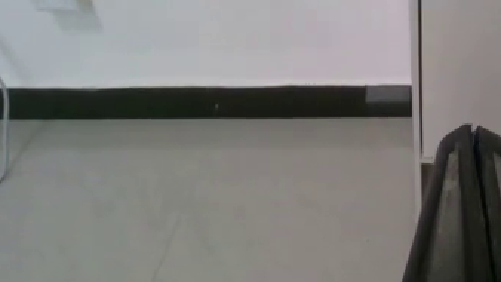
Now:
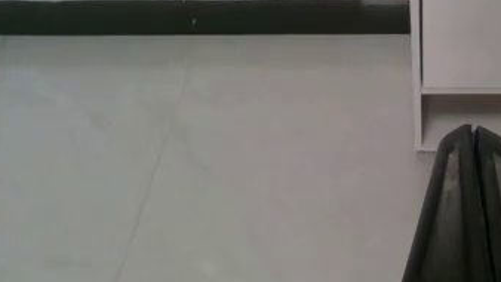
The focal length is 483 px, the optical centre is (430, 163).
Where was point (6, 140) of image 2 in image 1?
[34, 211]
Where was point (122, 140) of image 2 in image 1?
[142, 211]
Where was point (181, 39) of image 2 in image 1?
[203, 122]
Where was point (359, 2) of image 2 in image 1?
[364, 88]
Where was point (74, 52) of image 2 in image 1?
[105, 134]
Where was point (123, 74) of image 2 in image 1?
[148, 153]
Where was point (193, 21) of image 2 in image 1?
[215, 106]
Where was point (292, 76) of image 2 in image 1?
[303, 154]
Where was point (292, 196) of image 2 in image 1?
[300, 262]
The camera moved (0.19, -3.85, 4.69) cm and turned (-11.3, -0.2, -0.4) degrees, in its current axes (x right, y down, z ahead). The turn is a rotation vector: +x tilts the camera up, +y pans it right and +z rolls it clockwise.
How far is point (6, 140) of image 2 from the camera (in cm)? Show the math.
In image 1: (34, 211)
Lens distortion: small
Corrected for the turn = (34, 211) rotated by (11.3, 0.2, 0.4) degrees = (37, 113)
Disparity in x = 37 − 6 = 31 px
Pixels from centre = 37 − 430 = -393 px
Depth = (focal length × move right − pixels from centre × move ahead) / disparity = (483 × 0.19 − (-393) × 4.69) / 31 = (91.77 − (-1843.17)) / 31 = 1934.94 / 31 = 62.4 cm
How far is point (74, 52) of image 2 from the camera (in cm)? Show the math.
In image 1: (105, 134)
Lens distortion: small
Corrected for the turn = (105, 134) rotated by (11.3, 0.2, 0.4) degrees = (97, 34)
Disparity in x = 97 − 74 = 23 px
Pixels from centre = 97 − 430 = -333 px
Depth = (focal length × move right − pixels from centre × move ahead) / disparity = (483 × 0.19 − (-333) × 4.69) / 23 = (91.77 − (-1561.77)) / 23 = 1653.54 / 23 = 71.9 cm
